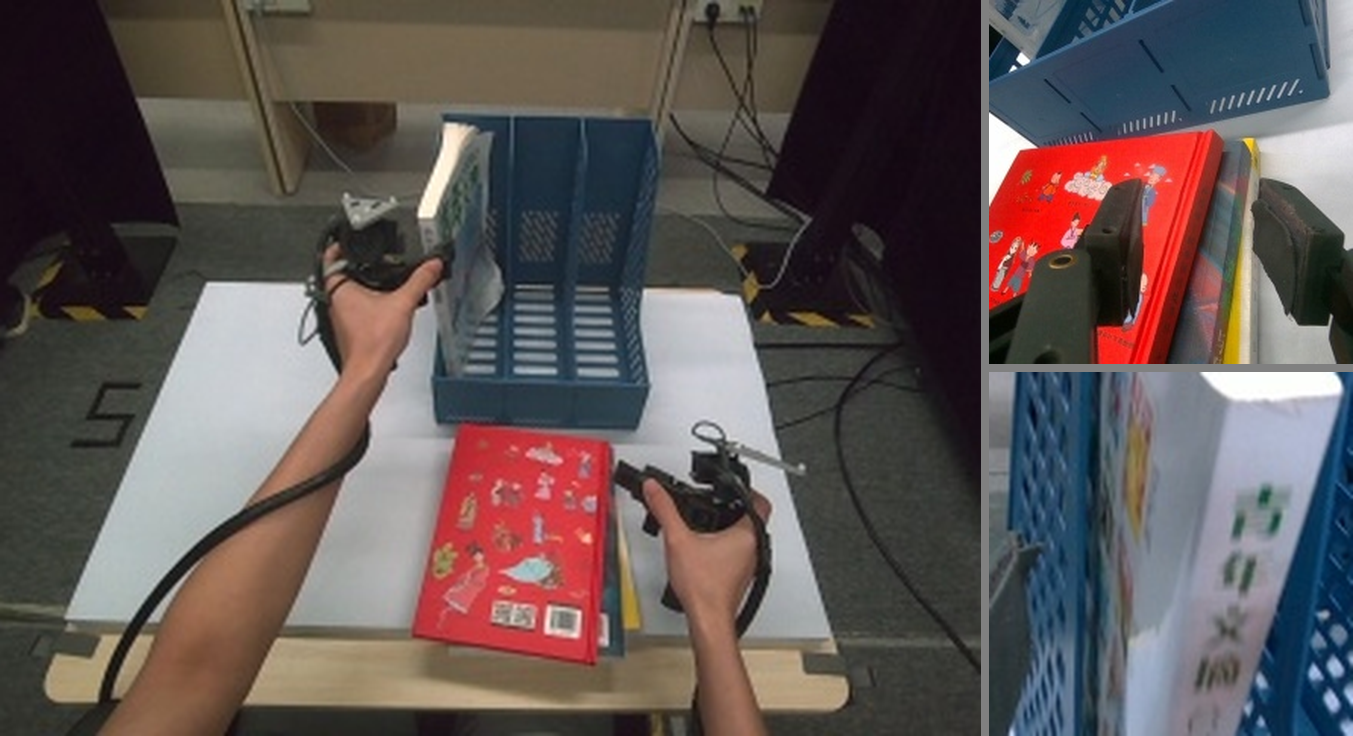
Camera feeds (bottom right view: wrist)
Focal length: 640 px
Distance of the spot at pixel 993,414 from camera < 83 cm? no
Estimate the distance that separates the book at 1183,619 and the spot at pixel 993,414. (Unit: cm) 191.1
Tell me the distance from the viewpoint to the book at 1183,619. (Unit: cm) 10.4
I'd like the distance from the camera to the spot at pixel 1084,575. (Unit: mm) 190
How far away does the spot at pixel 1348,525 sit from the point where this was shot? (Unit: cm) 33.2
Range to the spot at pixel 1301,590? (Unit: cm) 22.7
